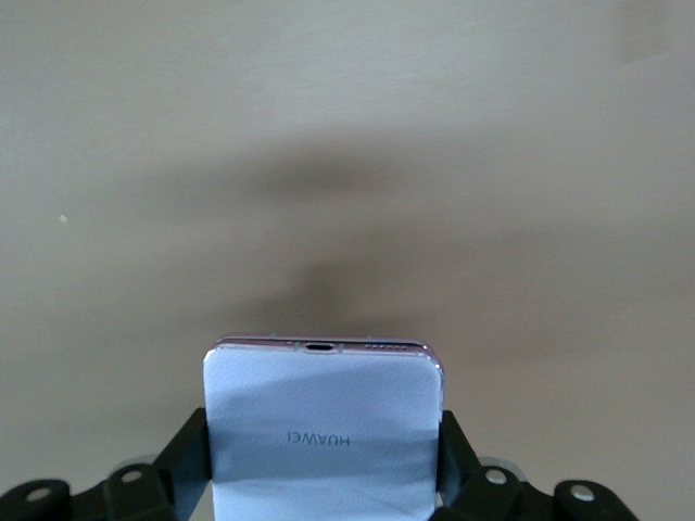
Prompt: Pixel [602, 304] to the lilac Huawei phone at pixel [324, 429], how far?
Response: 21.5 centimetres.

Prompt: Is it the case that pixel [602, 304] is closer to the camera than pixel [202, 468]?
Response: Nope.

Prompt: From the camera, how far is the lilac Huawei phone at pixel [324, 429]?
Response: 12.5 centimetres.

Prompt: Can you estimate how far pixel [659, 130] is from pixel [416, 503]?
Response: 22.8 centimetres.

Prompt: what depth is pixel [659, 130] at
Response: 22.5 centimetres.

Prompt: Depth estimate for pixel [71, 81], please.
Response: 21.0 centimetres.

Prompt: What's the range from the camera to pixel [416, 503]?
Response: 12.8 centimetres.

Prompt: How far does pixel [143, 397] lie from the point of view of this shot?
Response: 27.6 centimetres.

